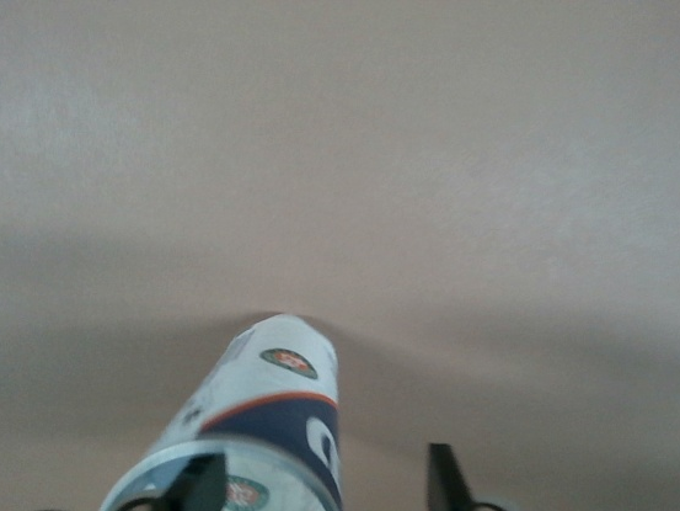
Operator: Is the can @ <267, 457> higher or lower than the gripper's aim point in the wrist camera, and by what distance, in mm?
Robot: 16 up
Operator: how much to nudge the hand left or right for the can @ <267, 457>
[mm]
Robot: 17 left
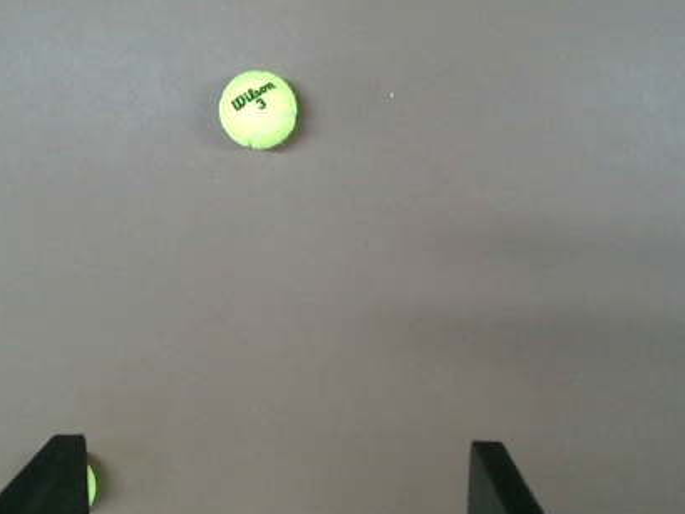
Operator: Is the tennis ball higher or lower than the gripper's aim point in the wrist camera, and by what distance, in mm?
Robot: 131 up
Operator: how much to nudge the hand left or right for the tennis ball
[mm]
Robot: 43 left
